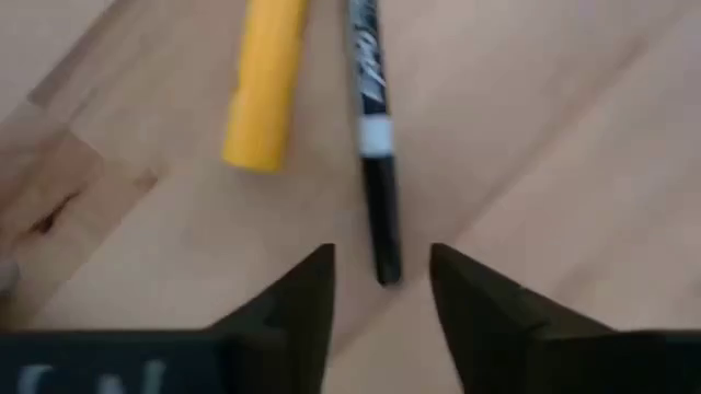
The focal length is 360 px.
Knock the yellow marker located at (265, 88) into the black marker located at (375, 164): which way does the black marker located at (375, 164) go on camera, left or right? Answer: right
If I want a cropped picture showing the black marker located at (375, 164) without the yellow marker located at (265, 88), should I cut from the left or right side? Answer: left
